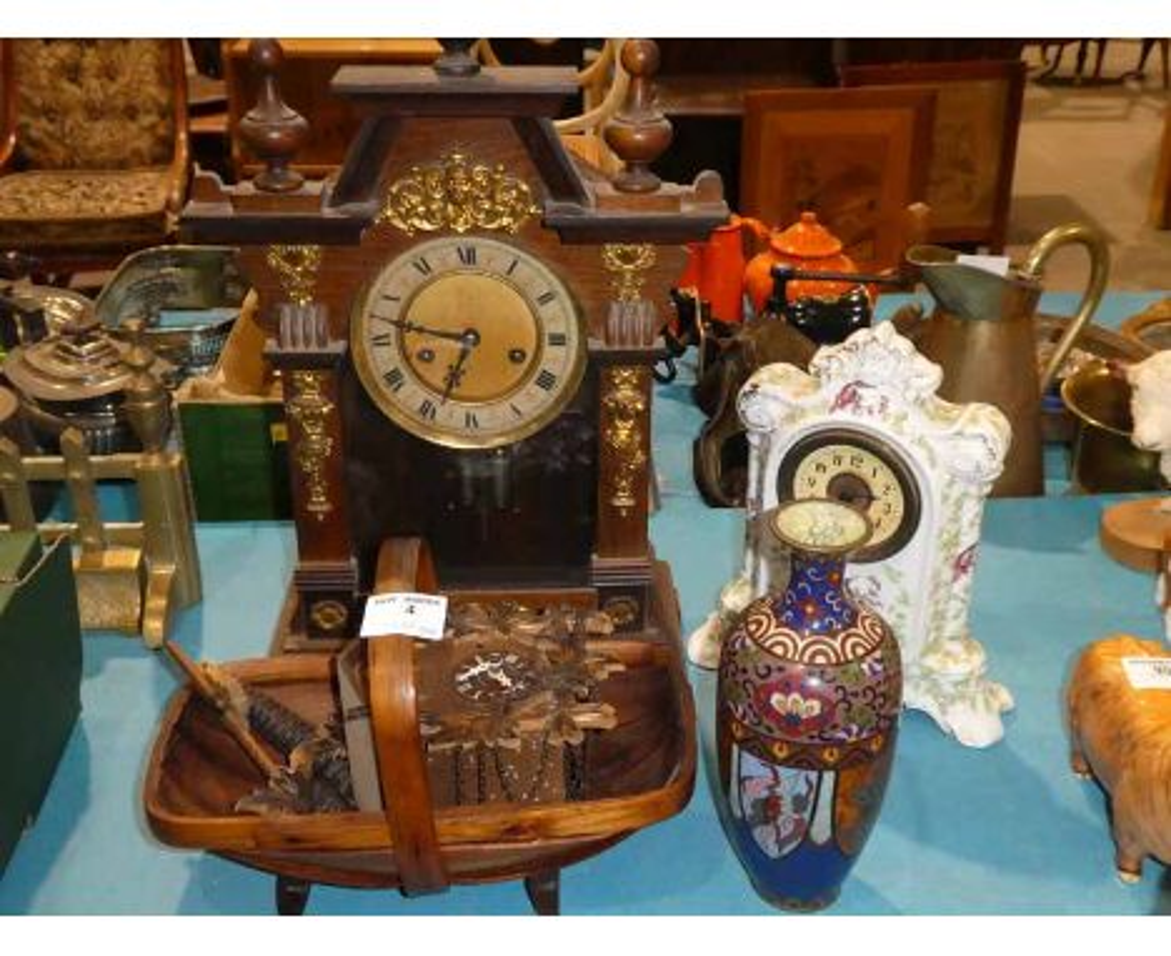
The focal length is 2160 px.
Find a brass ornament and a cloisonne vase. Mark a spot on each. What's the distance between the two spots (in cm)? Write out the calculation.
Brass ornament: pixel (459, 198), depth ≈ 152.6 cm
Cloisonne vase: pixel (806, 714), depth ≈ 138.2 cm
Offset across the image ≈ 41.9 cm
Depth offset = 152.6 − 138.2 = 14.4 cm
Distance = √(offset across the image² + depth offset²) = √(41.9² + 14.4²) = 44.3 cm
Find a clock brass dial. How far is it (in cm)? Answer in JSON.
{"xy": [469, 341], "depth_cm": 156.7}
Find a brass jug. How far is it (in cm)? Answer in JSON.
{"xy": [1004, 339], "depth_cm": 184.0}
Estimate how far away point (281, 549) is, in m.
1.89
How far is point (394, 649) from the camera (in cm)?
130.6
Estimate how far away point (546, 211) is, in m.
1.53
